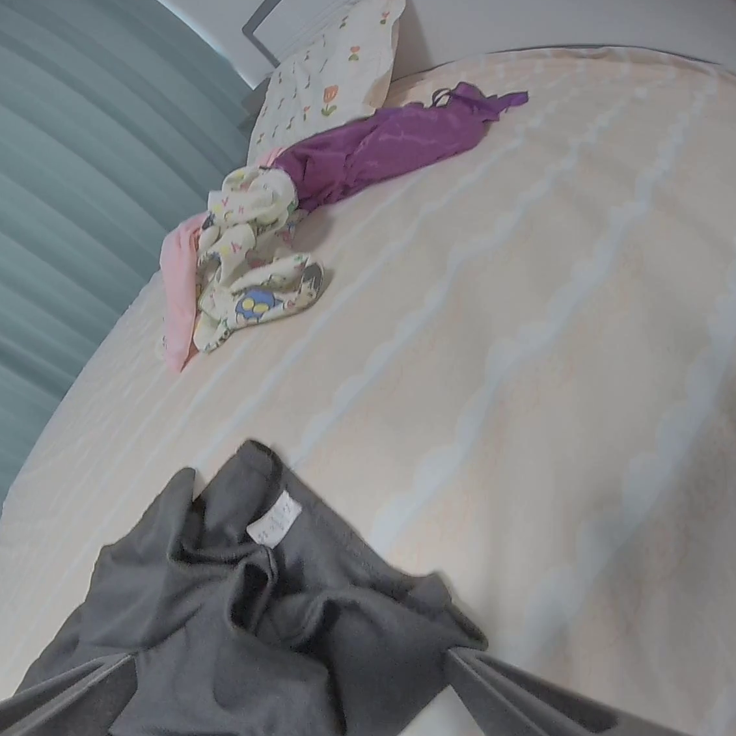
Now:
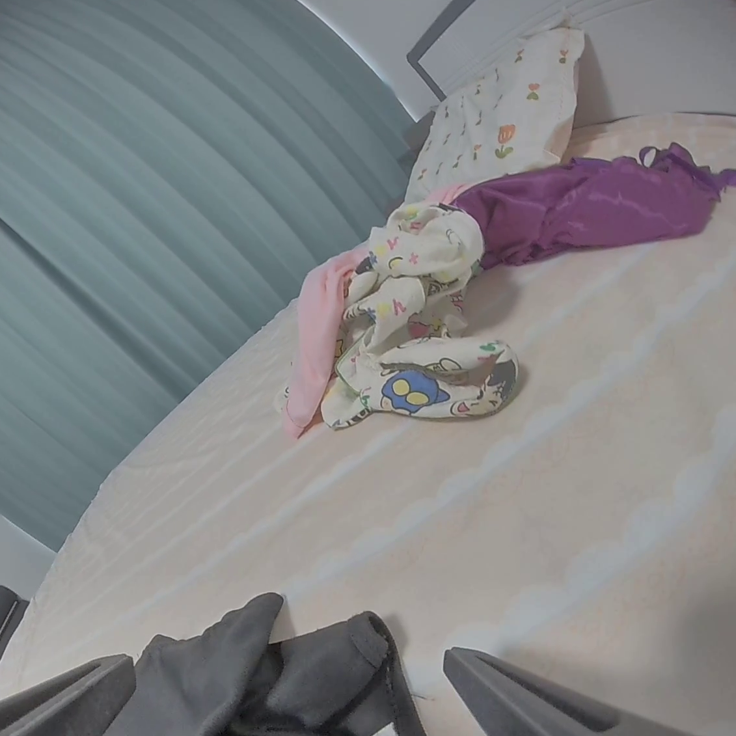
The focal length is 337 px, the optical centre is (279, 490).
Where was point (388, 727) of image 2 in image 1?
[283, 494]
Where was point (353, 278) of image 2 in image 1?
[201, 233]
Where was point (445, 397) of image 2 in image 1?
[279, 301]
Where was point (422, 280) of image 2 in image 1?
[250, 224]
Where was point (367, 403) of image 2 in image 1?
[227, 324]
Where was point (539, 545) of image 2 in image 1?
[347, 359]
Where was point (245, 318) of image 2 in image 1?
[108, 301]
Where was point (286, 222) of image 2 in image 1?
[135, 201]
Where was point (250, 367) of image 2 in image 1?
[126, 340]
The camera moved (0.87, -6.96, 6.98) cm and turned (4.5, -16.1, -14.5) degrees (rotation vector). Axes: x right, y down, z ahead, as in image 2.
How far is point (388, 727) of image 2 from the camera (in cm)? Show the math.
In image 1: (283, 494)
Lens distortion: too large to triangulate
Depth by eye ≈ 11.4 cm
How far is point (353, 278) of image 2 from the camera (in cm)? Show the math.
In image 1: (201, 233)
Lens distortion: too large to triangulate
Depth by eye ≈ 25.3 cm
